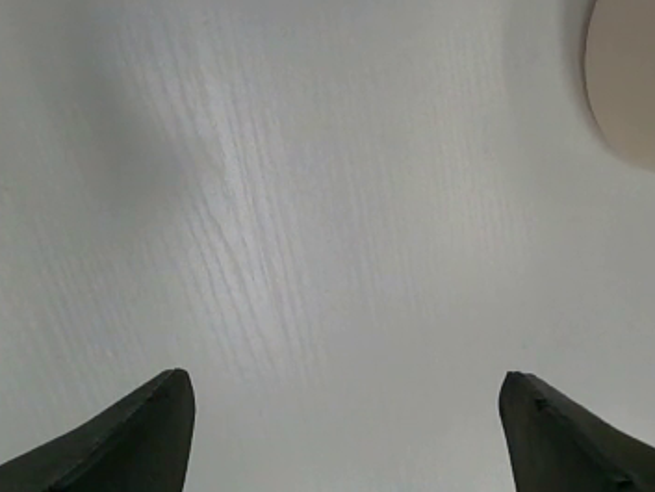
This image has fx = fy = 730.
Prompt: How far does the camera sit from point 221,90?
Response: Around 26.6 cm

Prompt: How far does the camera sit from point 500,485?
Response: Around 36.2 cm

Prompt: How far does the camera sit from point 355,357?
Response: Around 31.3 cm

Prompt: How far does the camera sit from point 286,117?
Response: Around 27.7 cm

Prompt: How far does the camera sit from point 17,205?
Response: Around 25.2 cm

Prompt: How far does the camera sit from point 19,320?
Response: Around 26.2 cm

